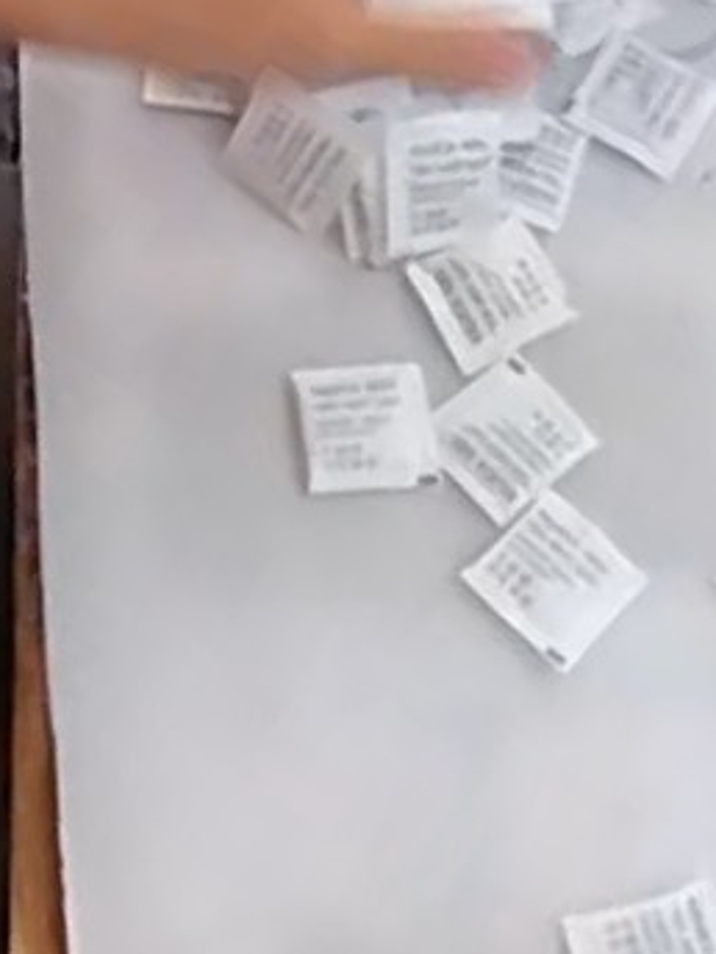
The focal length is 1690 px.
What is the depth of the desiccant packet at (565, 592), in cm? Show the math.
Endpoints: (503, 531), (608, 627)
Real size ≈ 4.1 cm
Apparent size = √((608 - 503)² + (627 - 531)²) = 142 px
Distance = focal length × real size / apparent size = 1690 × 4.1 / 142 = 48.8 cm
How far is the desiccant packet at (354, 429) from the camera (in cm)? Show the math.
Endpoints: (298, 429), (433, 429)
Real size ≈ 4.0 cm
Apparent size = 433 - 298 = 135 px
Distance = focal length × real size / apparent size = 1690 × 4.0 / 135 = 50.1 cm
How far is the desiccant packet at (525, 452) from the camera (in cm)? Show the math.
Endpoints: (453, 483), (559, 393)
Real size ≈ 4.1 cm
Apparent size = √((559 - 453)² + (483 - 393)²) = 139 px
Distance = focal length × real size / apparent size = 1690 × 4.1 / 139 = 49.8 cm
